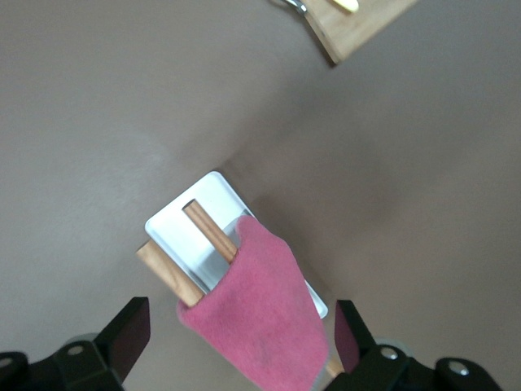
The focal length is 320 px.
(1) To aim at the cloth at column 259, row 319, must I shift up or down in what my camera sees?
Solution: down
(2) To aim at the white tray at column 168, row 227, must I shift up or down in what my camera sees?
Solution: up
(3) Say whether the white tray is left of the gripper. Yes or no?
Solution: yes
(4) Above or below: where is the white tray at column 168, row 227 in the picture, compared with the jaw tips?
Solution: above
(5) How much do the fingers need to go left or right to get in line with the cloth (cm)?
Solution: 0.7 centimetres right
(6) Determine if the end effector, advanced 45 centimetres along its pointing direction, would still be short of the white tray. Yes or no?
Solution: no
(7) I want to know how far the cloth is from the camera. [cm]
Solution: 27.3 centimetres
